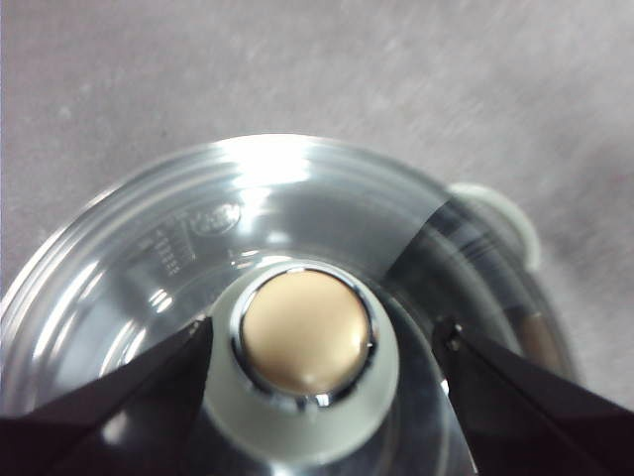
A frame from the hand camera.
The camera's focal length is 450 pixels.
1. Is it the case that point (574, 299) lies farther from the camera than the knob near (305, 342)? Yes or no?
Yes.
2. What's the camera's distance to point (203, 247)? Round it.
About 25 cm from the camera.
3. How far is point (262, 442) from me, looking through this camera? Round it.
It's 14 cm away.
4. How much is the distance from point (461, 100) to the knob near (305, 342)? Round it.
My estimate is 40 cm.
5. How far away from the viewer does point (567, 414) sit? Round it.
It's 8 cm away.
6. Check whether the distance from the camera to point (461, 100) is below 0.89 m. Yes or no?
Yes.
